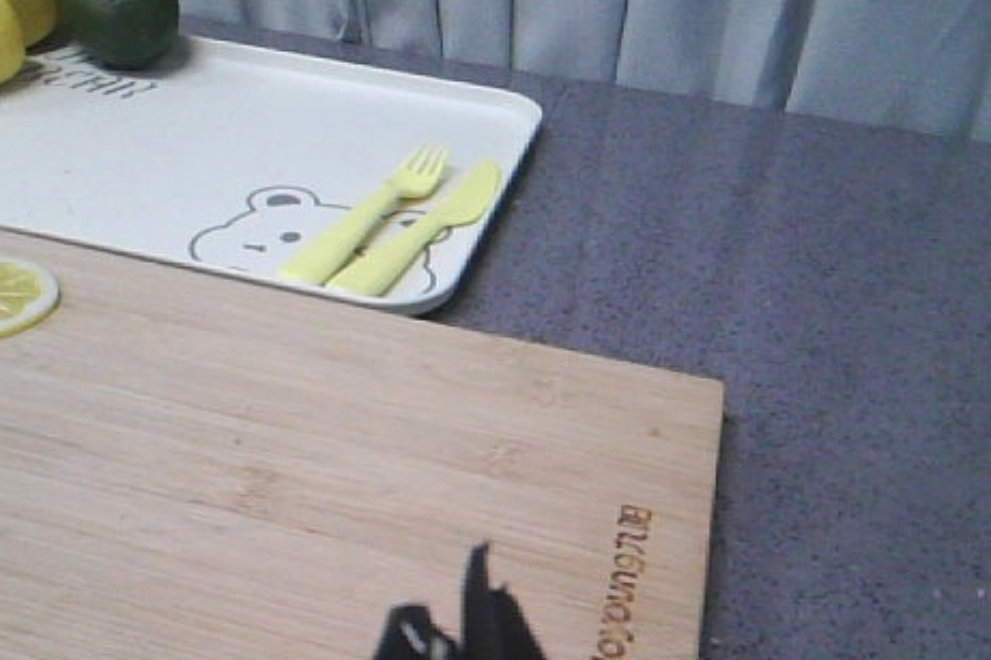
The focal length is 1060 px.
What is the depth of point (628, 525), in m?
0.337
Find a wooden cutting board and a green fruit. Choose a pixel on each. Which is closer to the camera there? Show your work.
Wooden cutting board: pixel (87, 562), depth ~ 31.0 cm
Green fruit: pixel (121, 7), depth ~ 62.0 cm
Compare the depths: 31.0 < 62.0
Closer to the camera: wooden cutting board
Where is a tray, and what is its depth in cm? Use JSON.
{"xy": [211, 160], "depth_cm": 56.8}
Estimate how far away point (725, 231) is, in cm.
55.4
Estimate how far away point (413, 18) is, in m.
0.732
